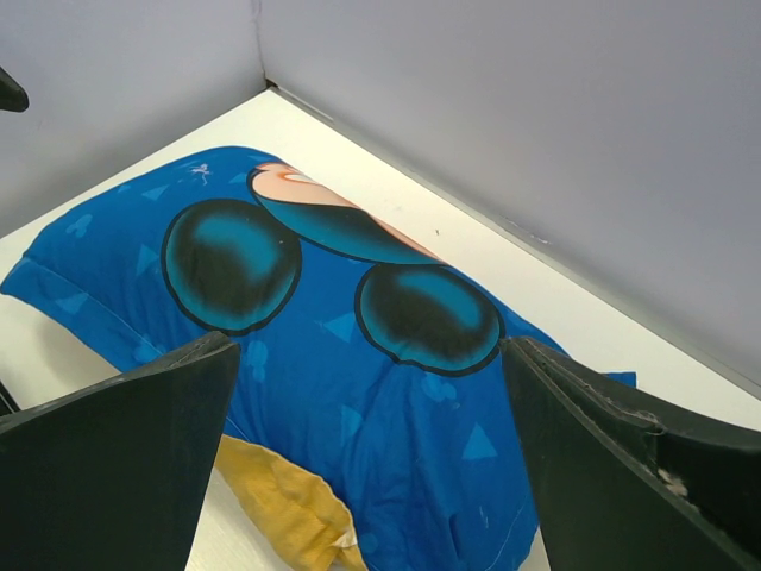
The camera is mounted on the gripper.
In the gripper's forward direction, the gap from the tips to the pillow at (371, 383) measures 11.2cm.
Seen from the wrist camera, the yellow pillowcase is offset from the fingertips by 7.2cm to the left.
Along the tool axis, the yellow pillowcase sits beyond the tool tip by 2.8cm.
